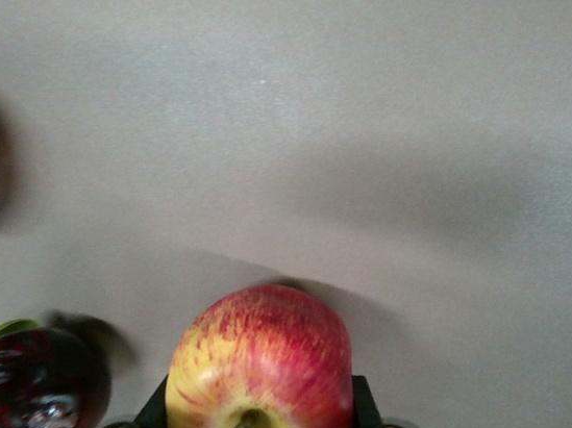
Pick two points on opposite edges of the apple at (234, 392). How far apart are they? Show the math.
Physical size: about 5.9 cm
Opposite edges: (166, 392), (351, 392)
Size in the image = 351 - 166 = 185 px
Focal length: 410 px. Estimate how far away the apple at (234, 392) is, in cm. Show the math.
Depth = focal length * physical size / size in the image = 410 * 5.9 / 185 = 13.1 cm
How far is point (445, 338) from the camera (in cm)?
17.2
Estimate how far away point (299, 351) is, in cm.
12.3
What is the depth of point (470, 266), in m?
0.162
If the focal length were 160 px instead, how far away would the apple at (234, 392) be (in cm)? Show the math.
Depth = focal length * physical size / size in the image = 160 * 5.9 / 185 = 5.1 cm
